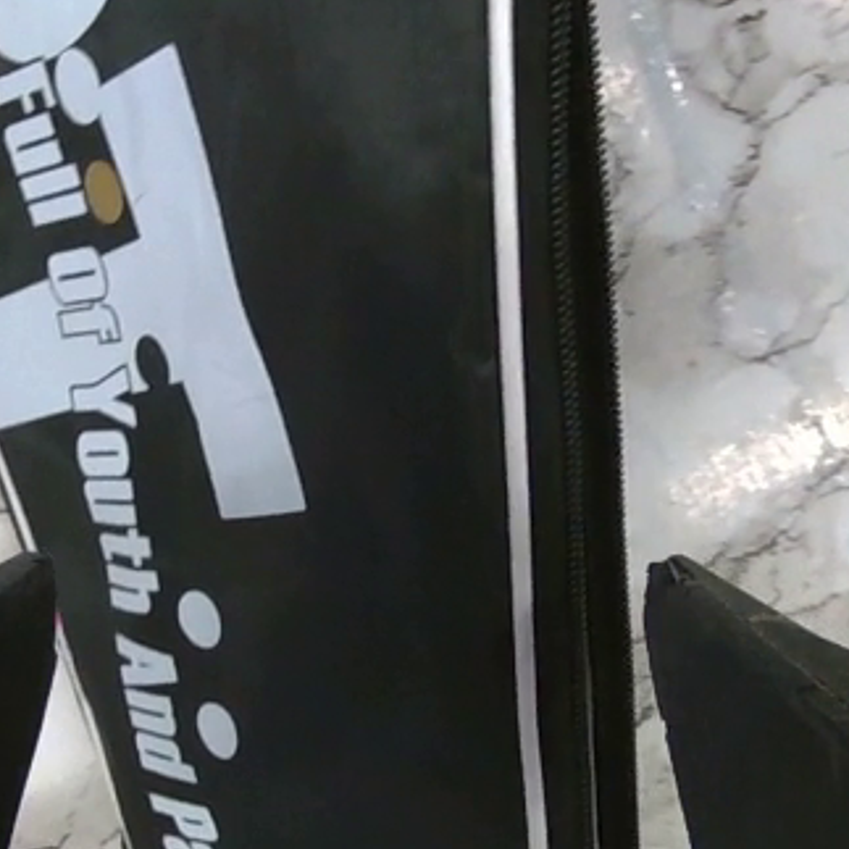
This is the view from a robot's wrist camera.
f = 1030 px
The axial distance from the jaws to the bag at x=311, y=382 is 3 cm.
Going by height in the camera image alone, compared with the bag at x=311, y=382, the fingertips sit lower.
